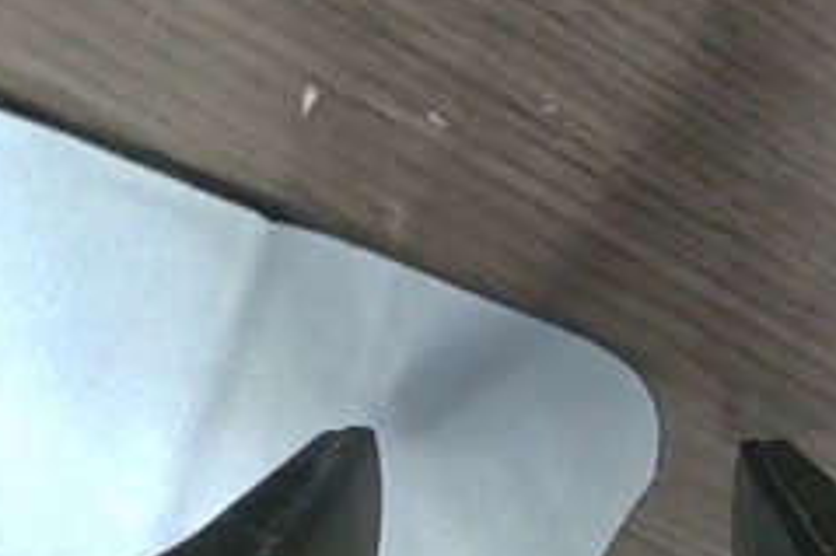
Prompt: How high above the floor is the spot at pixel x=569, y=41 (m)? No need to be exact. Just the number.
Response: 0.00

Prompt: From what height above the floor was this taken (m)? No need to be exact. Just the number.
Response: 0.13

